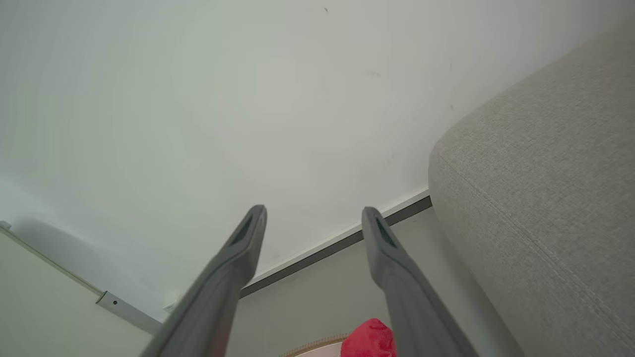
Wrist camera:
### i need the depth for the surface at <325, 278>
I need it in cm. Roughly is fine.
79 cm.

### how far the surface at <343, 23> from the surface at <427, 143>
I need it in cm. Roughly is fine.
35 cm.

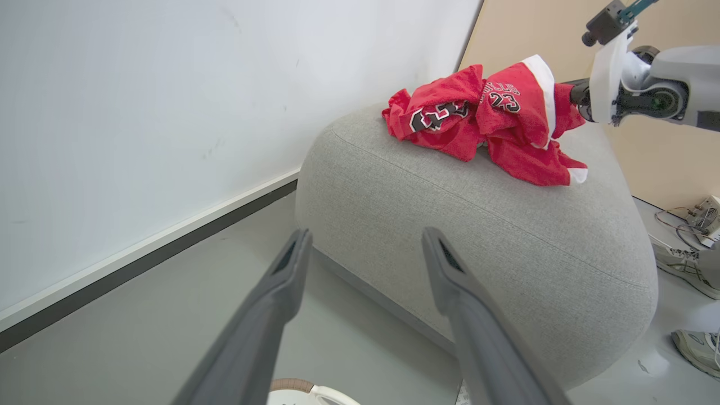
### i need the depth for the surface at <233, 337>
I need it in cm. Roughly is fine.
6 cm.

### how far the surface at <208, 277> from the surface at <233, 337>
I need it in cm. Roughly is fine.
57 cm.

